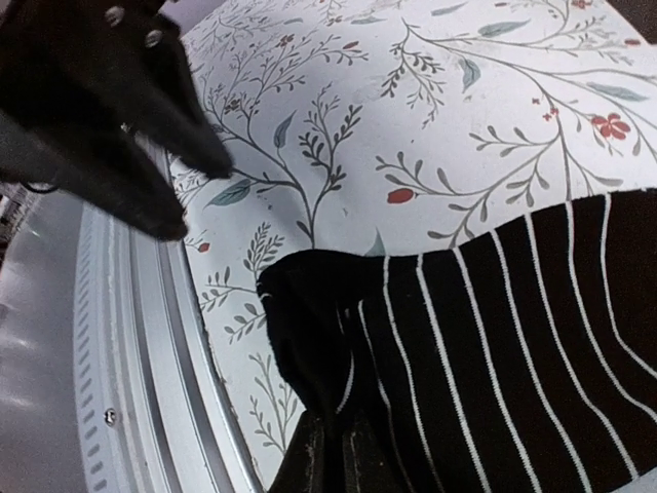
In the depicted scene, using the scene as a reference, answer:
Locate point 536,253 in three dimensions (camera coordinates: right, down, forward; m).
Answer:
(0.057, 0.002, 0.086)

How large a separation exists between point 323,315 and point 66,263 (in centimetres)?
30.7

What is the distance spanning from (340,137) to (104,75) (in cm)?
11.4

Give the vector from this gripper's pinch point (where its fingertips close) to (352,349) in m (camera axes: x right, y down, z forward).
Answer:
(0.005, -0.021, 0.006)

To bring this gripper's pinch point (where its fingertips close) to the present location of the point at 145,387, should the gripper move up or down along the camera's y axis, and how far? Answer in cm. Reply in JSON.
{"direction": "down", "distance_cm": 2.0}

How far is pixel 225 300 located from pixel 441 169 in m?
0.107

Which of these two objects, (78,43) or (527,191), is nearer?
(78,43)

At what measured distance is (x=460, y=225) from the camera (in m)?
0.115

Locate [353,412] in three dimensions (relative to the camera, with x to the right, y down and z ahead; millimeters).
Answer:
(6, 45, 86)

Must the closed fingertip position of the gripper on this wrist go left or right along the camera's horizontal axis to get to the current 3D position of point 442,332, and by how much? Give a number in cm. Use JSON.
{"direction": "right", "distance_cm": 2.9}

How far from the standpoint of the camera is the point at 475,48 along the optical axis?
15.1cm

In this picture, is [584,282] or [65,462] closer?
[584,282]

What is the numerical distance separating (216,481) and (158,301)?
101 mm

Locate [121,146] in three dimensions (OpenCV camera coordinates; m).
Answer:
(-0.054, -0.025, 0.077)

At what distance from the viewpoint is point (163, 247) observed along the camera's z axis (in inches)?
7.71

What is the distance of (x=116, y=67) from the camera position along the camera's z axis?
0.227 ft

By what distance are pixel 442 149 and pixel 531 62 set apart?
0.068 meters

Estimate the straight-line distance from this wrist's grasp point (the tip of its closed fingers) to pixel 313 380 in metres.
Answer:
0.015

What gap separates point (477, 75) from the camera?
5.58 inches

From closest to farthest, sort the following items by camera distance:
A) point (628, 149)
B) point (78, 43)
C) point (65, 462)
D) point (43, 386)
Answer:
point (78, 43) < point (628, 149) < point (65, 462) < point (43, 386)

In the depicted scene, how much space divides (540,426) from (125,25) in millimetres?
173

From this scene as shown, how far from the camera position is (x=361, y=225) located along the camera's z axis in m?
0.134

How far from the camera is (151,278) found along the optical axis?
188mm

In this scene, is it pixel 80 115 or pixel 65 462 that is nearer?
pixel 80 115

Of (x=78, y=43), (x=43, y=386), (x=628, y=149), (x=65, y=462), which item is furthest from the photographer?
(x=43, y=386)

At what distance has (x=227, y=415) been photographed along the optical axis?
0.123 meters

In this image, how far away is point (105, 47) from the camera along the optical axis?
6.7cm
